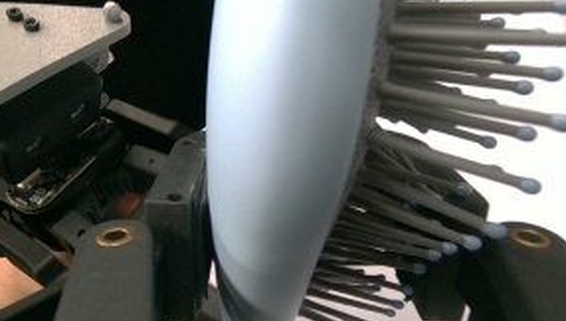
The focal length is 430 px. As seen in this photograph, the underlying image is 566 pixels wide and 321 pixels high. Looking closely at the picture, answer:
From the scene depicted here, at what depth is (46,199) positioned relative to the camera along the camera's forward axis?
0.466 feet

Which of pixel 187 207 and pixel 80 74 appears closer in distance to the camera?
pixel 187 207

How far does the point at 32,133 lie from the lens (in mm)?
125

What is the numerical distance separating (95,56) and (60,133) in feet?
0.096

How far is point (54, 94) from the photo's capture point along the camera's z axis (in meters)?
0.131

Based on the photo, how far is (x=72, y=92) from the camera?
134 mm

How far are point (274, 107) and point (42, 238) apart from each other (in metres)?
0.131

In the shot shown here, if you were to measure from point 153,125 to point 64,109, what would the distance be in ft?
0.130

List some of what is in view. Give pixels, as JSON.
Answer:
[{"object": "bristles", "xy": [460, 115]}]

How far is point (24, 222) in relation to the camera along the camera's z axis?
147 mm

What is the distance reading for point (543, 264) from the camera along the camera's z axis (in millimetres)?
67

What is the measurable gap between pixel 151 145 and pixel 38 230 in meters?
0.051

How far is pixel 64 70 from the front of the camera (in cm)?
13.5

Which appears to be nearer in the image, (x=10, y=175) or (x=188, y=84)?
(x=10, y=175)

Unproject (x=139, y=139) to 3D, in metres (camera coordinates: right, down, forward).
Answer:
(-0.058, -0.008, 0.171)

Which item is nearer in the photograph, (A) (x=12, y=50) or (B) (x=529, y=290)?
(B) (x=529, y=290)

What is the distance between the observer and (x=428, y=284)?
0.082 metres

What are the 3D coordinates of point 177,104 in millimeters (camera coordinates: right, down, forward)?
(-298, -159, 1191)
